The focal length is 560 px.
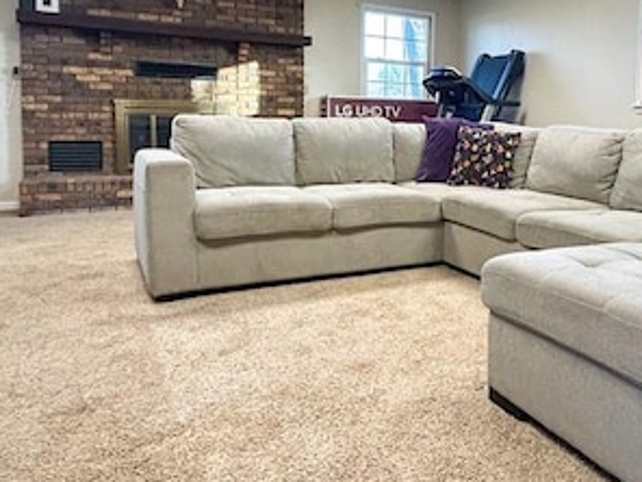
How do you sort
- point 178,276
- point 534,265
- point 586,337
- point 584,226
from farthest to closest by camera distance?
point 178,276
point 584,226
point 534,265
point 586,337

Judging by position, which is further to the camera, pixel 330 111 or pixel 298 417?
pixel 330 111

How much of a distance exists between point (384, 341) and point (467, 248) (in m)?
0.97

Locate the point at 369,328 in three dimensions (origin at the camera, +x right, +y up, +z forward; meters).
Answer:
(0.21, -0.32, 2.22)

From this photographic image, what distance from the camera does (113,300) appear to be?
2672 mm

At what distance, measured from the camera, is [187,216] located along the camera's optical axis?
102 inches

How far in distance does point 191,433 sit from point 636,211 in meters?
2.09

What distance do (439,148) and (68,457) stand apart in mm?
2620

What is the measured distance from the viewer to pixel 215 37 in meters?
5.39

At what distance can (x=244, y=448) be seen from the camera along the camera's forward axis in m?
1.52

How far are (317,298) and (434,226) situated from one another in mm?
836

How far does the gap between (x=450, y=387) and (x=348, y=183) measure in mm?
1816

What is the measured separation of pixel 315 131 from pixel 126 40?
2850 mm

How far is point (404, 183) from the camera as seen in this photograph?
351 cm

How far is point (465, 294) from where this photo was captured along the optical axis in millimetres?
2591

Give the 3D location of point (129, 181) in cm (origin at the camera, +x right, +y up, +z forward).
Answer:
(-165, 59, 528)

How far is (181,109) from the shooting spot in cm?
552

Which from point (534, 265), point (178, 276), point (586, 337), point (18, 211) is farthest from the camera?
point (18, 211)

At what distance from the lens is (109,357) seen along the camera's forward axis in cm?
209

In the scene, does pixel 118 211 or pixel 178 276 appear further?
pixel 118 211

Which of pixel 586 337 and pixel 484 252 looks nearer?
pixel 586 337

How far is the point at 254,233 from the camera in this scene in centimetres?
269

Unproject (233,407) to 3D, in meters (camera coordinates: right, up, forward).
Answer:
(-0.22, -0.45, 1.71)
